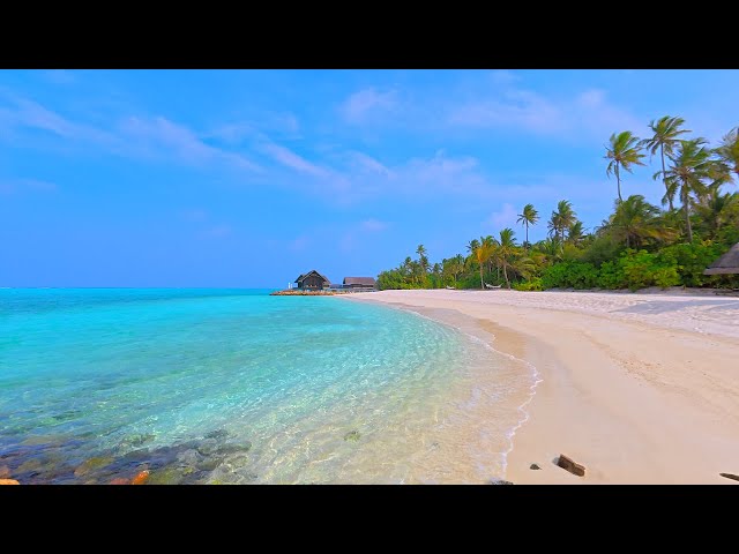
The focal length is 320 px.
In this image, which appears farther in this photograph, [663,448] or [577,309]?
[577,309]

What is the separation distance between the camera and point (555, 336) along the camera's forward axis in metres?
10.9

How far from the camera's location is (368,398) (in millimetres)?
5949

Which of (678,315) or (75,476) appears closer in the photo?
(75,476)

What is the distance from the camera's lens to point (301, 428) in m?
4.80

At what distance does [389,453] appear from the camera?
3932 mm

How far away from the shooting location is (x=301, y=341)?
12953 millimetres

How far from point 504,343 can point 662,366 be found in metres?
4.28

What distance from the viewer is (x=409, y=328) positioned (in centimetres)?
1593

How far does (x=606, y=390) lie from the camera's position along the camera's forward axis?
18.1ft

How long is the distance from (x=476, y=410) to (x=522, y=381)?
190cm

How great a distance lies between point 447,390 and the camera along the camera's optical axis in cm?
612

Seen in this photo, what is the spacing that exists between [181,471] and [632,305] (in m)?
17.9

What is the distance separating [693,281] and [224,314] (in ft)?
107

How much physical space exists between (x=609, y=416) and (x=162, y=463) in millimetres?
5954

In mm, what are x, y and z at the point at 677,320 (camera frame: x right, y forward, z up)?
(10653, 11086, -1499)

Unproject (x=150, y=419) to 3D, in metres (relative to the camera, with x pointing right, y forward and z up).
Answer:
(-3.65, 5.35, -2.38)

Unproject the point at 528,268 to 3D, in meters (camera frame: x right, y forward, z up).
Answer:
(21.19, 42.75, 1.16)

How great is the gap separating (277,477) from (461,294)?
3610 centimetres

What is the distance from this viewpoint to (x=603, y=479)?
3.07m

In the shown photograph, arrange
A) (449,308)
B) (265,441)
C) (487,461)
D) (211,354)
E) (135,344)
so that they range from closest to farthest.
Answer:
(487,461)
(265,441)
(211,354)
(135,344)
(449,308)

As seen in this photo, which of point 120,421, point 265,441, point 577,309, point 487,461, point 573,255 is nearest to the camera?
point 487,461

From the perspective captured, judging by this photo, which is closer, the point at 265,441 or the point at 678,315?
the point at 265,441
